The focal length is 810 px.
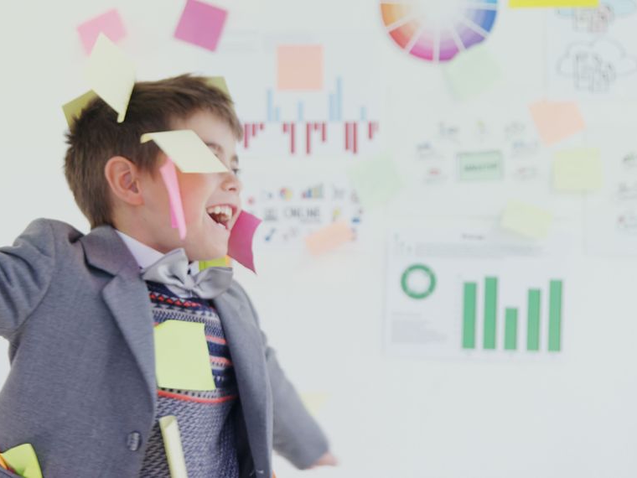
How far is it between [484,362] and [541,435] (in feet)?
0.54

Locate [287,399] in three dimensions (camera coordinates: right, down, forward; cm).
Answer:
(-4, 23, 116)

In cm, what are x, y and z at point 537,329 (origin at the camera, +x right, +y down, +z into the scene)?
(40, 17, 147)

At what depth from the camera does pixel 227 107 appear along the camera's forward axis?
1.06m

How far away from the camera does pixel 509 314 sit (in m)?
1.48

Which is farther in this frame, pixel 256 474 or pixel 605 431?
pixel 605 431

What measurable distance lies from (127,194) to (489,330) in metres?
0.77

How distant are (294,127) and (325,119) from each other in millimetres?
60

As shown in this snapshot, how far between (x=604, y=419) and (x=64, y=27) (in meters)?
1.27

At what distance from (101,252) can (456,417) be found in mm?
816

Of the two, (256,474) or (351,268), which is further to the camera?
(351,268)

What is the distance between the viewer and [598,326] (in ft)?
4.80

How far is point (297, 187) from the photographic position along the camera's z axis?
152 cm

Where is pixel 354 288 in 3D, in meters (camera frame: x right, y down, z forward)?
(0.07, 0.09, 1.51)

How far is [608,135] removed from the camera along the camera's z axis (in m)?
1.47

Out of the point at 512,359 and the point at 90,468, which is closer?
the point at 90,468

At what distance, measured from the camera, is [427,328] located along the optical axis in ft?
4.91

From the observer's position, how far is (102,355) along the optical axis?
865mm

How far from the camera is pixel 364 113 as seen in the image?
151 cm

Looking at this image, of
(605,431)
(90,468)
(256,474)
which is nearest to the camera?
(90,468)

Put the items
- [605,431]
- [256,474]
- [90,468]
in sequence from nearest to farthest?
[90,468] < [256,474] < [605,431]

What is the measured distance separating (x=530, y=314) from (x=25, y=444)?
3.10 ft

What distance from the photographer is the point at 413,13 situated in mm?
1500
